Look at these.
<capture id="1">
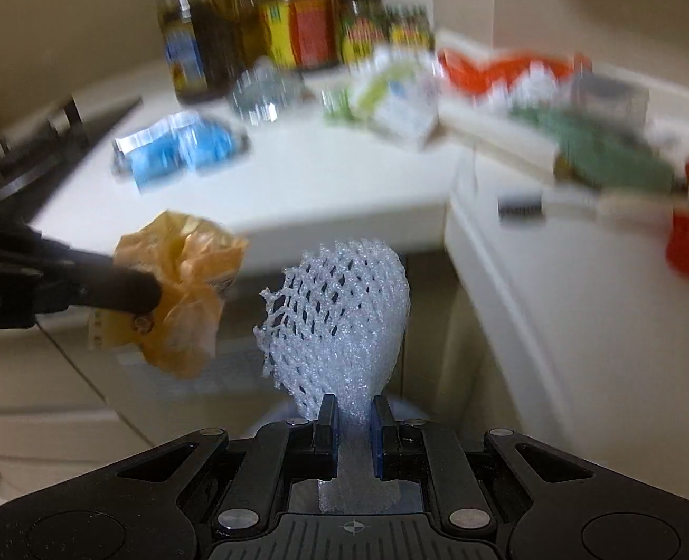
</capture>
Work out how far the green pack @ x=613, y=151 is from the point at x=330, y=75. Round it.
17 in

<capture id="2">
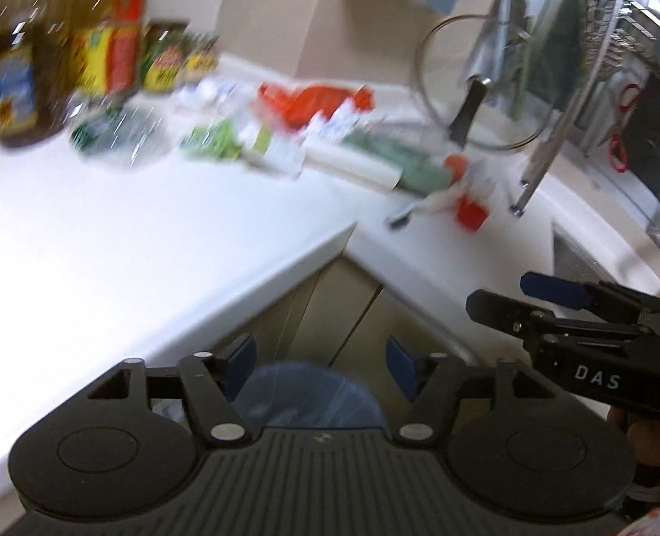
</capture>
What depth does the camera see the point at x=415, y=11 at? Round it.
19 in

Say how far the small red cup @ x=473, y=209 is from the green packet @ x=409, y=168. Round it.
4 in

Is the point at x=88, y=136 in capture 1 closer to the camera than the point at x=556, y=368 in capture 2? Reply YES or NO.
NO

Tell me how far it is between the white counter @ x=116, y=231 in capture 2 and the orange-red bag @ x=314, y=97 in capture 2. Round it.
12 in

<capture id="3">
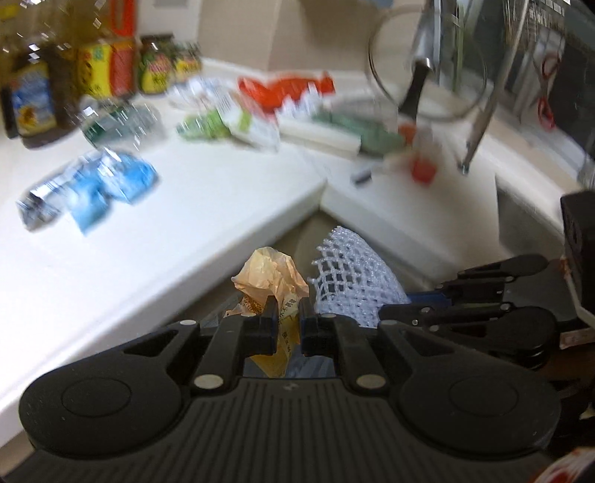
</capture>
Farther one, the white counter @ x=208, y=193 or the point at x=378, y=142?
the point at x=378, y=142

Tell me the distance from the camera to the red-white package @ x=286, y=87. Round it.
15 in

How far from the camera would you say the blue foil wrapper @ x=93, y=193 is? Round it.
7 in

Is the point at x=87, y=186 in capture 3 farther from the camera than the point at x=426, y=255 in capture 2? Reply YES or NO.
NO

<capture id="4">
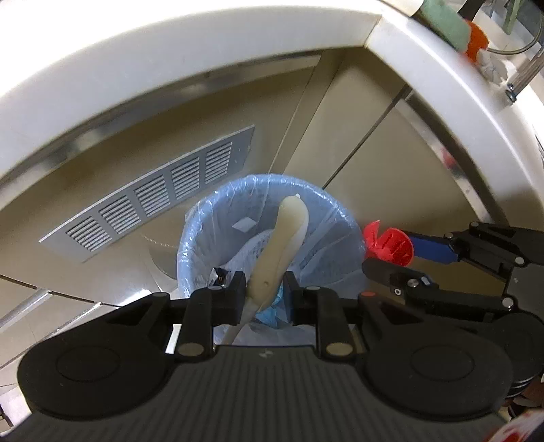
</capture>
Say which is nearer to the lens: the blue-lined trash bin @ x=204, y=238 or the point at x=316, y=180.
the blue-lined trash bin @ x=204, y=238

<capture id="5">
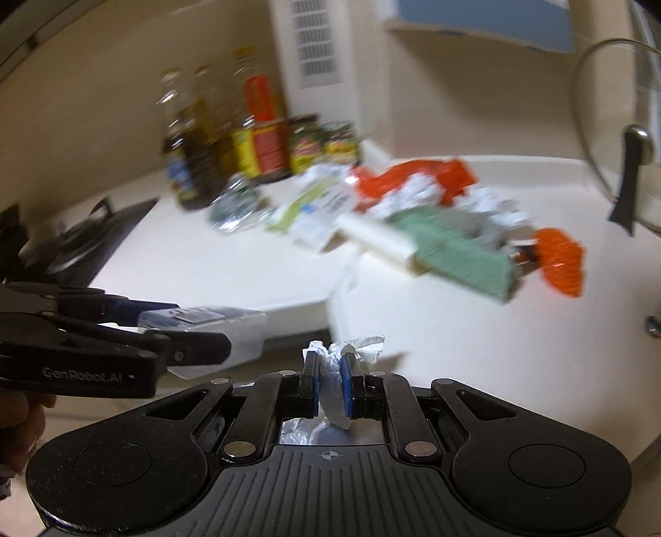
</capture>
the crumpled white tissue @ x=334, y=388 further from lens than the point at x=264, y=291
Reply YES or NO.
NO

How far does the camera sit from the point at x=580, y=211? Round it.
15 in

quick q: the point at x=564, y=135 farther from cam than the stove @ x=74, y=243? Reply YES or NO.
NO

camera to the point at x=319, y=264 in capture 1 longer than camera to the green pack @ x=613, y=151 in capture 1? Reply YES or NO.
NO

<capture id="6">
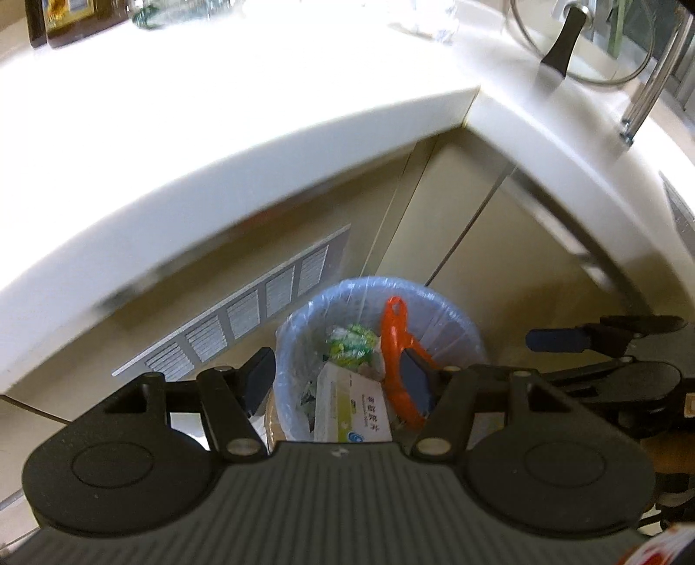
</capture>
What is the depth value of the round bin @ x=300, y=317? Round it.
13 in

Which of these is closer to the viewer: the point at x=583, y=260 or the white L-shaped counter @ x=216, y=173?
the white L-shaped counter @ x=216, y=173

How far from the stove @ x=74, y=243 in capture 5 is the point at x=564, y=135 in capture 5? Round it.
39 in

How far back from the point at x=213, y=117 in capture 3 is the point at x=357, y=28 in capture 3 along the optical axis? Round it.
8 in

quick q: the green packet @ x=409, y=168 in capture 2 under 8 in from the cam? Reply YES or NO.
NO

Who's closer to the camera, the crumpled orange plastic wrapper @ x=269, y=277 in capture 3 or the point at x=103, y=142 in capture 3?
the crumpled orange plastic wrapper @ x=269, y=277 in capture 3

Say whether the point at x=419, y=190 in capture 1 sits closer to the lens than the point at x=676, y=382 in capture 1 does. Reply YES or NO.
NO

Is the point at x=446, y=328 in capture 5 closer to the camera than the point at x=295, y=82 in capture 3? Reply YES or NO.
YES

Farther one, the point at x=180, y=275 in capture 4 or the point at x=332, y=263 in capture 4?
the point at x=332, y=263 in capture 4

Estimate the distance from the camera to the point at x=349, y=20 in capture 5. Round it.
18 in

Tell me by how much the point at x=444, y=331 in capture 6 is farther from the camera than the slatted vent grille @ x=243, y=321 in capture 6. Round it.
5 in

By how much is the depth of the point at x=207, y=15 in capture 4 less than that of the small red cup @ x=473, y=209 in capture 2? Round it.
11 in

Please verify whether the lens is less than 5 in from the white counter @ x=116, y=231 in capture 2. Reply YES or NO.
NO

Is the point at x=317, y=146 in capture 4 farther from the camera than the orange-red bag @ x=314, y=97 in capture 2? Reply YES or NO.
NO

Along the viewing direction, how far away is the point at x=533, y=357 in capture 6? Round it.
12 in

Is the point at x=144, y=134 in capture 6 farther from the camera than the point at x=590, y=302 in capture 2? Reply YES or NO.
NO

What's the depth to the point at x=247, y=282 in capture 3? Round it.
6 in

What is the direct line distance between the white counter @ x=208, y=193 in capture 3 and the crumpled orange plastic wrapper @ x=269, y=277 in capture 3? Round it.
5 in

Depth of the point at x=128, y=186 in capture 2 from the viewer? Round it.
9 in

